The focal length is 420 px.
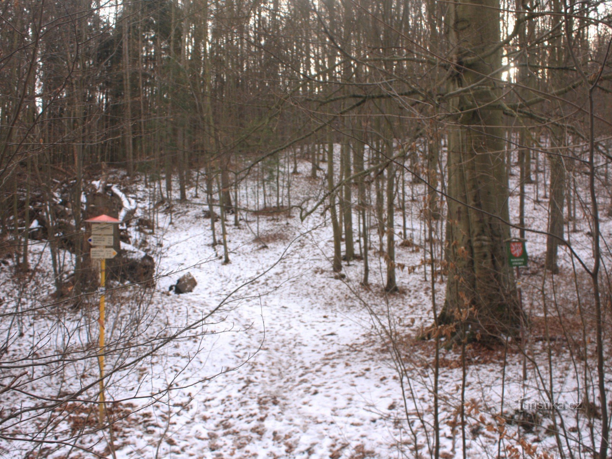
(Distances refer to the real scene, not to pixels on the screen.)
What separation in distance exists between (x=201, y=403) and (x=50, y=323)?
3.75m

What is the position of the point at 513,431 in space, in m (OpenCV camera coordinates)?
(1.94, 1.89, 3.99)

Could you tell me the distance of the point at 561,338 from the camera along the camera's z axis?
16.1 feet

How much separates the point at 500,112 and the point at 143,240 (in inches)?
374

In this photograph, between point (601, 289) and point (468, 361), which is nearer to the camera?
point (601, 289)

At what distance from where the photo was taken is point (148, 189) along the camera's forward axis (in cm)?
2171

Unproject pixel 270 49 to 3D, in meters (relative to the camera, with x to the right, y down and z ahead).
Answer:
(-0.48, -2.44, 5.73)

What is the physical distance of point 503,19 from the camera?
19.9 feet

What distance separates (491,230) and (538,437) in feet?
10.4

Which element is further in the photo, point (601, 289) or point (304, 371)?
point (304, 371)

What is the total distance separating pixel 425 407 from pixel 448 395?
0.56 m

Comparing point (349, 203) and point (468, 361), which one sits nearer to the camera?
point (349, 203)

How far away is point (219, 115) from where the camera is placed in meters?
14.9

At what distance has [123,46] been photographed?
604 centimetres

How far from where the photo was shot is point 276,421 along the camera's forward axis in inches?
197

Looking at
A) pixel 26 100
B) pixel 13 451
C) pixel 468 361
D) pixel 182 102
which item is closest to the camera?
pixel 26 100

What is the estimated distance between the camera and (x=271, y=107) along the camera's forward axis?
6077mm

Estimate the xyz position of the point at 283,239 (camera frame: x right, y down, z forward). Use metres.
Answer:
(-0.96, 0.43, 17.96)

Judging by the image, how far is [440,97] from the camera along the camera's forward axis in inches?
122

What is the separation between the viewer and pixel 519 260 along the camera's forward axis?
169 inches

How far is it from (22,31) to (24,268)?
6.84m

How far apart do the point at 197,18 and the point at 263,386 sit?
5.08 metres

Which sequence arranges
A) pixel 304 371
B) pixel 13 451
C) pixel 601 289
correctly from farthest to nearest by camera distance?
pixel 304 371 > pixel 13 451 > pixel 601 289
